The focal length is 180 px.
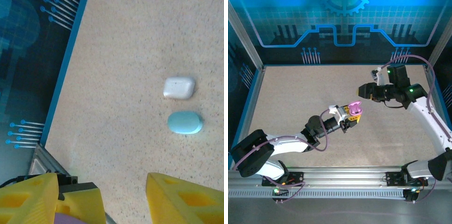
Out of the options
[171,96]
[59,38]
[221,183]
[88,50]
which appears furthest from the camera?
[59,38]

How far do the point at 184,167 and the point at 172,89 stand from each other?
0.150 meters

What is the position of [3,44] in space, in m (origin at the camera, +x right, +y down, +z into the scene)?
(-0.385, -0.240, 0.620)

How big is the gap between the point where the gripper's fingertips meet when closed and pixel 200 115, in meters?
0.307

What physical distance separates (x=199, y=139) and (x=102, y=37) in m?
0.431

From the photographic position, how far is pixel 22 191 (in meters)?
0.068

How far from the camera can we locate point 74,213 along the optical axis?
0.134 metres

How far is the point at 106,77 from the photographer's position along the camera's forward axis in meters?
0.550

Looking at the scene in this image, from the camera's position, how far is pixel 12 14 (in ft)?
2.013

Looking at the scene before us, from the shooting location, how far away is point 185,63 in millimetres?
386

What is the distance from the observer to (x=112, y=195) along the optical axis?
0.456 m

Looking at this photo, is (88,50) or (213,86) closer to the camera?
(213,86)

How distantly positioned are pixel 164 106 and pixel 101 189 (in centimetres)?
27.5

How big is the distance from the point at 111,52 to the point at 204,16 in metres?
0.260

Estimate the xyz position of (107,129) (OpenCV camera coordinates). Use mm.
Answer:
(-13, 47, 510)

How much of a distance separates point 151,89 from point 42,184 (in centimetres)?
38.6

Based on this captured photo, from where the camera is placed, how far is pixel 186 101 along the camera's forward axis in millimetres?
370

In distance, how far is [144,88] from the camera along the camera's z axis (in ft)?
1.465

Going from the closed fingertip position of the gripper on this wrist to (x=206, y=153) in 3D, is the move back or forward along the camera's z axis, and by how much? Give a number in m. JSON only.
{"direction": "forward", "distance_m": 0.237}

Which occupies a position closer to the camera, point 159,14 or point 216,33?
point 216,33

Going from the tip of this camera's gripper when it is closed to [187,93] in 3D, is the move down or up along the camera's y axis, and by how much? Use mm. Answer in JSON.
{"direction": "up", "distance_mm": 71}

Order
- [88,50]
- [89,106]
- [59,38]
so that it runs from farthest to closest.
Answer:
[59,38]
[88,50]
[89,106]

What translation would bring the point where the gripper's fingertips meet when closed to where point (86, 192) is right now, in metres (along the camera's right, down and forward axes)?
(-0.016, 0.031, 0.056)

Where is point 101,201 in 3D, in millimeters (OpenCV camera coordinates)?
(-9, 74, 148)

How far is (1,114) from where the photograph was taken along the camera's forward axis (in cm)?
67.6

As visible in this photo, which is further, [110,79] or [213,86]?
[110,79]

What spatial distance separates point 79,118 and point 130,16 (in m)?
0.345
